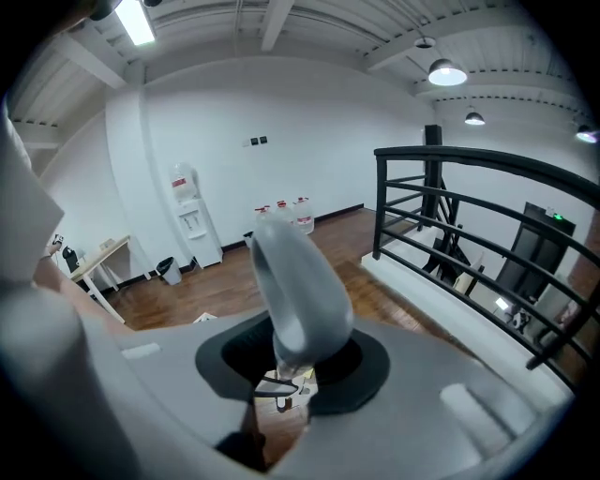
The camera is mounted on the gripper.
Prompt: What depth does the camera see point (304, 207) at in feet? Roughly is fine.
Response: roughly 6 ft

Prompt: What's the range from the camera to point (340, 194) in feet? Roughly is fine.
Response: roughly 8 ft

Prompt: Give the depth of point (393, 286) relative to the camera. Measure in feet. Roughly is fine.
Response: roughly 3 ft

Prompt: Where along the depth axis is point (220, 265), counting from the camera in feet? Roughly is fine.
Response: roughly 6 ft

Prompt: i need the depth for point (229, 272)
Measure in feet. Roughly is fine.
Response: roughly 5 ft

